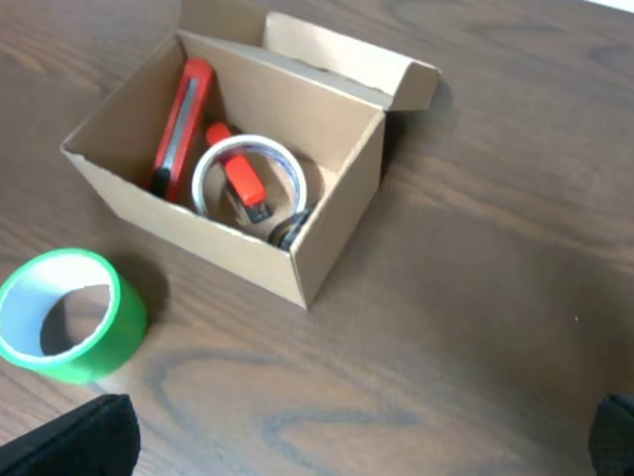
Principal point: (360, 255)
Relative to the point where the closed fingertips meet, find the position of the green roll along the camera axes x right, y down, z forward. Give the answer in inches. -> (-9.0, -0.9, 10.7)
